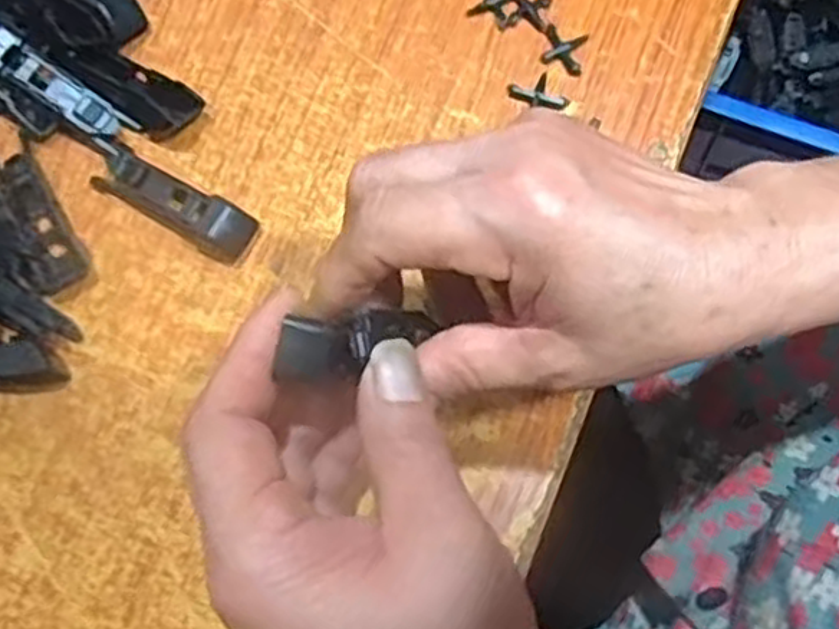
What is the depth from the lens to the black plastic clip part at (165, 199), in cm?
35.1
